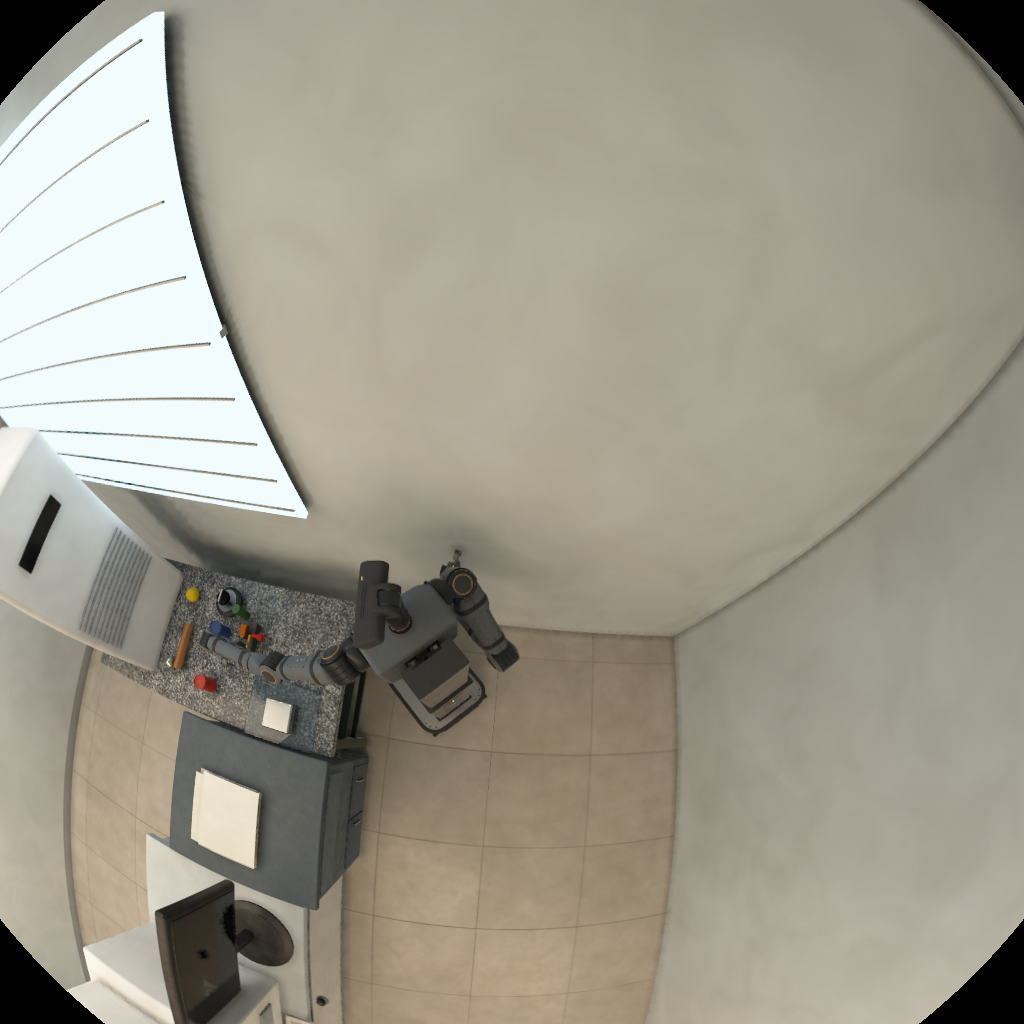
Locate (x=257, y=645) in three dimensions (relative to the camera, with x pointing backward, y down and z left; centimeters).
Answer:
(-144.4, 59.9, 114.1)

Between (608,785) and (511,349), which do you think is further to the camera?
(608,785)

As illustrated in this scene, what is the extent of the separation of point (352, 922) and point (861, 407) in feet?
10.770

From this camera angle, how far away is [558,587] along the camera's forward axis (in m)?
1.812

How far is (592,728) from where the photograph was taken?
6.960ft

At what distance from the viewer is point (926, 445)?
29.99 inches

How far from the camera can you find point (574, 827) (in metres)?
1.774

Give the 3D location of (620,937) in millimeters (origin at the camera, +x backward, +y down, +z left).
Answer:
(-1334, 2627, -670)

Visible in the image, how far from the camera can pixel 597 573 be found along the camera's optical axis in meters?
1.652

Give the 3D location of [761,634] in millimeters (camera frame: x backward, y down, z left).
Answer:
(-1599, 599, -1221)

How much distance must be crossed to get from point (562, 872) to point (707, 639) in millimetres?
1666

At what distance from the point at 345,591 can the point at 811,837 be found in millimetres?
2662

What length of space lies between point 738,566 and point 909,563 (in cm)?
77.8

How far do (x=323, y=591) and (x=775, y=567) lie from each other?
97.97 inches

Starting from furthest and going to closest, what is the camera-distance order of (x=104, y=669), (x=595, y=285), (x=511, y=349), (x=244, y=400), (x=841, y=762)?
1. (x=104, y=669)
2. (x=841, y=762)
3. (x=244, y=400)
4. (x=511, y=349)
5. (x=595, y=285)

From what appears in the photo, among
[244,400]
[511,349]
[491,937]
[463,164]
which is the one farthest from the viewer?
[491,937]

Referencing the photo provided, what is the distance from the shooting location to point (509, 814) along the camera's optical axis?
5.880ft

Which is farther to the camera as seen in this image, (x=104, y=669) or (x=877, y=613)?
(x=104, y=669)

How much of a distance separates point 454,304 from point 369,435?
473mm

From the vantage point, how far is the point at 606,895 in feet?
4.984

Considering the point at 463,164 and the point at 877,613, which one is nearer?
the point at 463,164

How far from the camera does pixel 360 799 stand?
1.607 meters

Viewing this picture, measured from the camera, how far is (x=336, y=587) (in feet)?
6.936
